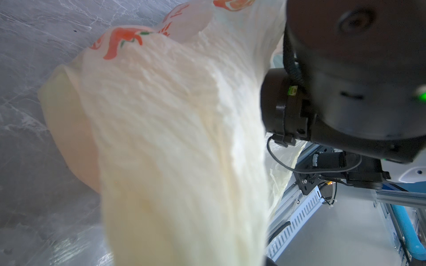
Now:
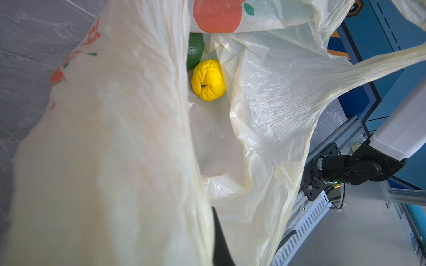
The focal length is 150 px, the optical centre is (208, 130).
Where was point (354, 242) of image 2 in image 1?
[343, 237]
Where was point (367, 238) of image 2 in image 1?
[354, 234]
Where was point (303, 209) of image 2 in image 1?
[297, 202]
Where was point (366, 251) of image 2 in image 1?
[353, 246]
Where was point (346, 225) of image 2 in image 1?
[337, 221]
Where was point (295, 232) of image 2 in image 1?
[289, 223]
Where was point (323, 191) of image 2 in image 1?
[316, 186]
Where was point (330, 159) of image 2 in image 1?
[325, 156]
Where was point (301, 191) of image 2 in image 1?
[296, 185]
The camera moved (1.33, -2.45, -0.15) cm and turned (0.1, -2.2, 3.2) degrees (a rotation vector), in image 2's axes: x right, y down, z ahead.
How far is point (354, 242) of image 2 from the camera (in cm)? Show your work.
Match in image 1: (343, 237)
Lens distortion: small, but non-square pixels can throw off triangulation
Estimated depth ≈ 41.5 cm
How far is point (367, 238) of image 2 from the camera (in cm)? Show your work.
Match in image 1: (354, 234)
Lens distortion: small, but non-square pixels can throw off triangulation
Estimated depth ≈ 43.9 cm
